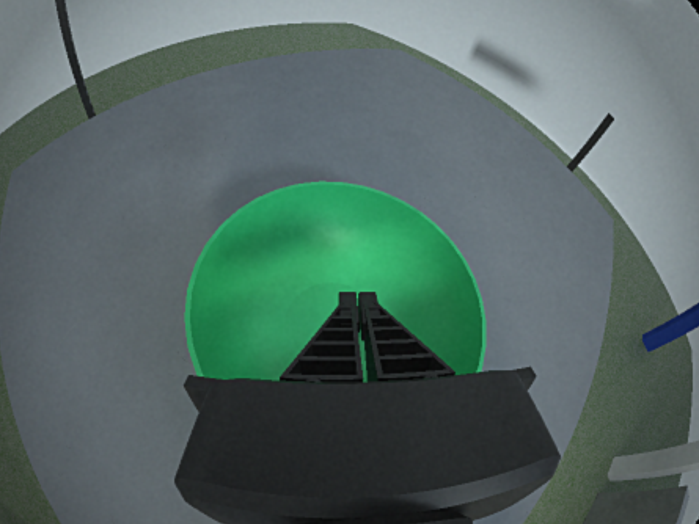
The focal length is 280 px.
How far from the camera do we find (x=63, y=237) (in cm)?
17.2

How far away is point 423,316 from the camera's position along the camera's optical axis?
0.20 meters

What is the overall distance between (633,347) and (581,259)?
251.7 centimetres

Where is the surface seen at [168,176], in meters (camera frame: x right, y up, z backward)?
(-0.187, 0.091, -0.236)

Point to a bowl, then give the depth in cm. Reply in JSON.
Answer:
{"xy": [316, 258], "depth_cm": 21.2}

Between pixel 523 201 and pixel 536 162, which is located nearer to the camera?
pixel 523 201

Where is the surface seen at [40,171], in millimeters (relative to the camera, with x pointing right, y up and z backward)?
(-442, 136, -199)

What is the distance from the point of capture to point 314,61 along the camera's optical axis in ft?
1.51

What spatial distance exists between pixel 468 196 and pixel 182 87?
1.560 feet

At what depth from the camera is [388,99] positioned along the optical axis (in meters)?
0.41

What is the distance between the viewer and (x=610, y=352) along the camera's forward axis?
1.32 m

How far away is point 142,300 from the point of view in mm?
171

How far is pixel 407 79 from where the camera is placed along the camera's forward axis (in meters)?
0.50

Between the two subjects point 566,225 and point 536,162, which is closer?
point 566,225

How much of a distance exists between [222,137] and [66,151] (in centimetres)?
26.6

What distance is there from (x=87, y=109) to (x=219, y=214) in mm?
2196

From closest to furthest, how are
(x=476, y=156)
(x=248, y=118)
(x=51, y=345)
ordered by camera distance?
(x=51, y=345) → (x=248, y=118) → (x=476, y=156)

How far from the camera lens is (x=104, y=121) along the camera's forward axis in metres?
0.27
